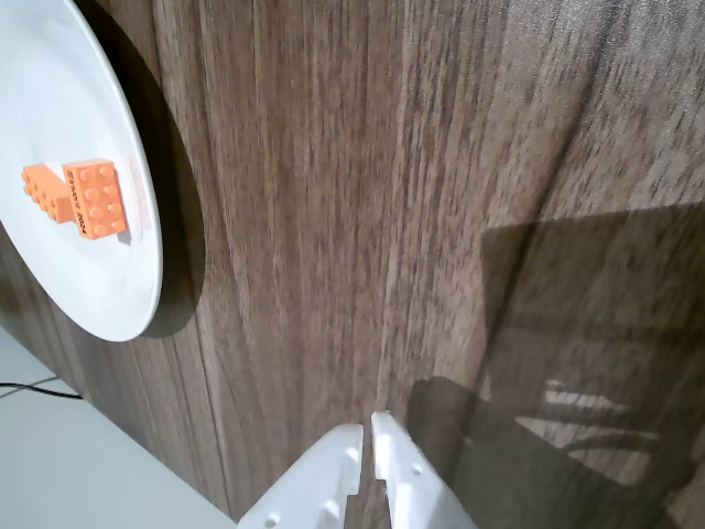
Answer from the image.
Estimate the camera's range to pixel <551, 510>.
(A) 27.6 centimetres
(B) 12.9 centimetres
B
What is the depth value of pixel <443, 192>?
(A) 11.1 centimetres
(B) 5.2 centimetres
A
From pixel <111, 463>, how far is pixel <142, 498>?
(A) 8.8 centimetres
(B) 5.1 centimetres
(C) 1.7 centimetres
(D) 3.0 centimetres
B
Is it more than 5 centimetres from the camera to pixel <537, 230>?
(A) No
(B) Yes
B
